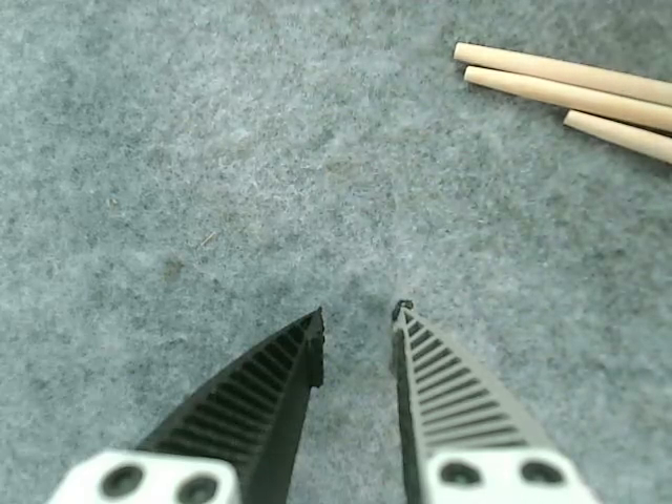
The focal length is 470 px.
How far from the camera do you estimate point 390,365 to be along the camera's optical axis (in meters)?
0.127

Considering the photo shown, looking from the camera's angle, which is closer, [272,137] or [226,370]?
[226,370]

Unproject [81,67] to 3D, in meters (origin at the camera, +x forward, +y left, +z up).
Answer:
(0.144, 0.077, 0.056)

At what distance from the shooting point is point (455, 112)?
13.1cm

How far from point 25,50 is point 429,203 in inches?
5.24

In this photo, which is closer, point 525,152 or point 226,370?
point 226,370

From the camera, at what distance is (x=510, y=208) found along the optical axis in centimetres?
12.7

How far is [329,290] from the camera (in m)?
0.131

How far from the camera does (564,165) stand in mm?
126

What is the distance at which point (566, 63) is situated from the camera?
0.411ft

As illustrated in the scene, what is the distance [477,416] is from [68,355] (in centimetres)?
11.5

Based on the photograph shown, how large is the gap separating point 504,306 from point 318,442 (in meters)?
0.062

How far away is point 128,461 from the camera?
0.234 feet

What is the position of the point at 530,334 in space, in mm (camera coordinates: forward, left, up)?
(124, -51, -22)

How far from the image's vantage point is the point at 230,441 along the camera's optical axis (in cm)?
8.2

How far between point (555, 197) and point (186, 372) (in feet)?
0.364
